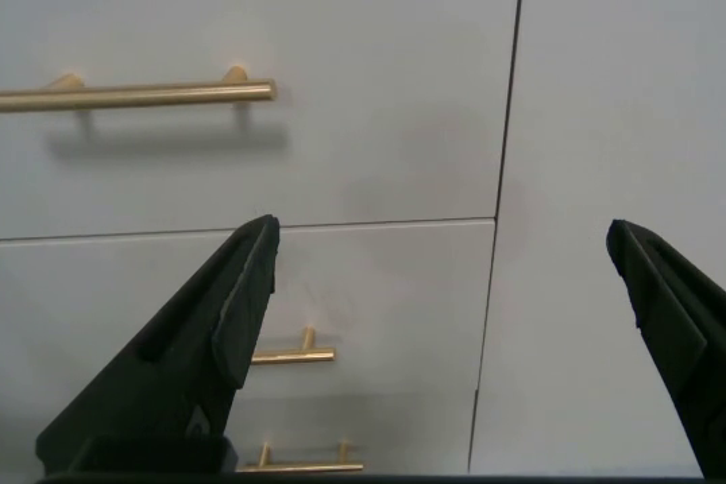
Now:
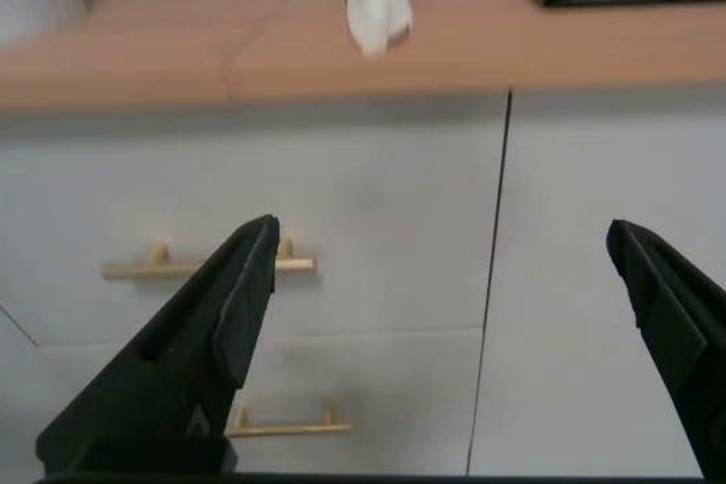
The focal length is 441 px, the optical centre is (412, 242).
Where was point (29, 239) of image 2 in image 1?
out of view
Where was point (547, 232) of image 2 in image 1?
[572, 79]
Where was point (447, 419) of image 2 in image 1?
[443, 372]
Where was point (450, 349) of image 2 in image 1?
[446, 268]
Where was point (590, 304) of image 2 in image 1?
[622, 201]
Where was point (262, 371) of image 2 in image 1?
hidden
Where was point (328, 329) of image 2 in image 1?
[292, 230]
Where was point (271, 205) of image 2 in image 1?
[200, 12]
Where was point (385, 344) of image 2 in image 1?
[365, 256]
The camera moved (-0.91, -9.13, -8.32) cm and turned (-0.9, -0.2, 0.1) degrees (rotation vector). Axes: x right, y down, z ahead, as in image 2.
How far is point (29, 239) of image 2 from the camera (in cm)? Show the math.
Same point in image 1: out of view, so can't triangulate
Depth ≈ 29.5 cm
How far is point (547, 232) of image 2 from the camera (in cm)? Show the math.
Same point in image 1: (572, 79)
Lens distortion: small
Without the rotation = (572, 79) rotated by (0.9, 0.2, -0.1) degrees = (574, 71)
Parallax in y = 71 - 232 = -161 px
Pixels from centre = 71 - 242 = -171 px
Depth = (focal length × move down - pixels from centre × move ahead) / parallax = (441 × (-9.13) - (-171) × (-8.32)) / (-161) = (-4026.33 - 1422.72) / (-161) = -5449.05 / (-161) = 33.8 cm
